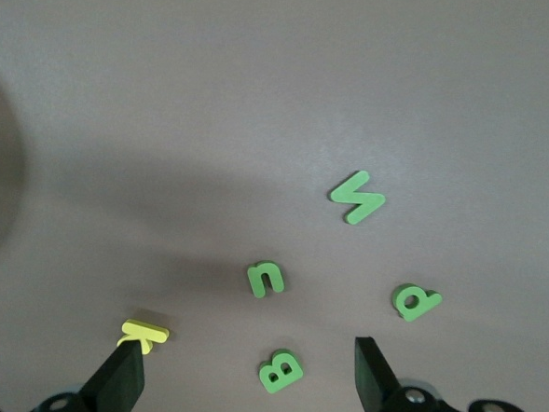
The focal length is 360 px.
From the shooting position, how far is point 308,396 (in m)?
0.277

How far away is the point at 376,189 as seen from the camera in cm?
26.7

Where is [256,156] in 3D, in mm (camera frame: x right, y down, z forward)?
(-13, -36, 261)

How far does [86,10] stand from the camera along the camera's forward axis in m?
0.249

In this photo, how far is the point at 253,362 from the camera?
273 millimetres

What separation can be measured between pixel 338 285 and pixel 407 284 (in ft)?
0.172

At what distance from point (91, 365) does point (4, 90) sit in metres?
0.209

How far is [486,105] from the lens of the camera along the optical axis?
0.265 m

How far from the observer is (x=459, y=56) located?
0.859 feet

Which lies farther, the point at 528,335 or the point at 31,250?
the point at 528,335

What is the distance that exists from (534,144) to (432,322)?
0.155m

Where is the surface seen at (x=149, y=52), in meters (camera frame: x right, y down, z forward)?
(-0.088, -0.107, 0.253)

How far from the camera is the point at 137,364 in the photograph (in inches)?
5.58

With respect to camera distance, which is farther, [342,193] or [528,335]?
[528,335]

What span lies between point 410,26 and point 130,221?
9.66 inches

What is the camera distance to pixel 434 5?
10.17 inches

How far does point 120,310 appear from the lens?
0.873ft

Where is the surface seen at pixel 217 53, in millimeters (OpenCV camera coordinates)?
(-40, -107, 255)

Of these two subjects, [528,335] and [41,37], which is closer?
[41,37]

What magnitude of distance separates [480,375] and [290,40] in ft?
0.967

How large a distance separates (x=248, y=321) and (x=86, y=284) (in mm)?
123
